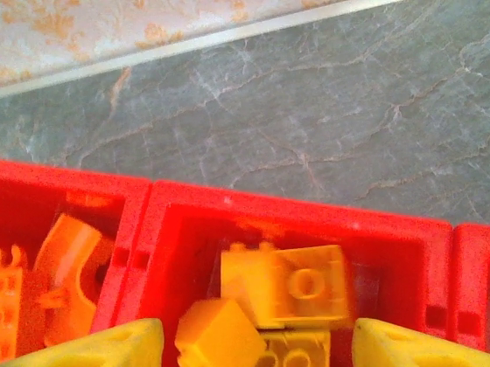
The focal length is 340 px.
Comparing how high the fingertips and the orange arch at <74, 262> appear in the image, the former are lower.
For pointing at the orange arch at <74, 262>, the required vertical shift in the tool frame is down.
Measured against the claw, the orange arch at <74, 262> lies left.
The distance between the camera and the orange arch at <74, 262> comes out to 19.4 cm.
